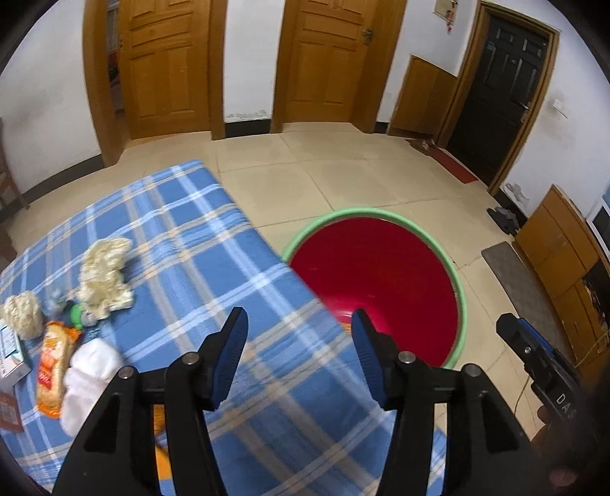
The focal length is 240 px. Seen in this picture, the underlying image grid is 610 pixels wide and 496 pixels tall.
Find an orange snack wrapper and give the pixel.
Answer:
(53,366)

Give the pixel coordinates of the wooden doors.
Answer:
(168,65)

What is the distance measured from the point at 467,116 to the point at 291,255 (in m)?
2.732

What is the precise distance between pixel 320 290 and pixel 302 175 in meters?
0.998

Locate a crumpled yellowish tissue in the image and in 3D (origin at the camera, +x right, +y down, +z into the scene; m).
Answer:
(105,275), at (-0.168, 0.019, 0.148)

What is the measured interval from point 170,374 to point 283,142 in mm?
1691

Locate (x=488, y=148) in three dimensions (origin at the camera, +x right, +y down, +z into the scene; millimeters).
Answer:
(1886, -1054, 1643)

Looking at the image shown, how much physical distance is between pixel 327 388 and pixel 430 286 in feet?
0.769

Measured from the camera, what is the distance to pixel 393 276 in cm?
37.6

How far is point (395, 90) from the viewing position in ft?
5.299

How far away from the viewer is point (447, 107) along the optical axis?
5.911 ft

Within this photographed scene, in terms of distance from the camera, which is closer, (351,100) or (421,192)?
(421,192)

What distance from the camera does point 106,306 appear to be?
14.5 centimetres

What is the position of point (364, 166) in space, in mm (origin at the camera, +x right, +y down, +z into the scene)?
(418, -579, 1471)

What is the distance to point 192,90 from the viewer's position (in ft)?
4.246

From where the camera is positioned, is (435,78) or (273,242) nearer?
(273,242)

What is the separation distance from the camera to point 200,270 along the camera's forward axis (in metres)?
0.203

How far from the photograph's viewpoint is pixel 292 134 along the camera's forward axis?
1.643 metres

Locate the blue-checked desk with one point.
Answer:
(198, 244)

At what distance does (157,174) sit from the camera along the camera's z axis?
0.290m

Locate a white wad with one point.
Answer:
[90, 382]

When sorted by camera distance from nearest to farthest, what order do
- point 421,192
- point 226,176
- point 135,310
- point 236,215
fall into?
point 135,310 → point 236,215 → point 226,176 → point 421,192
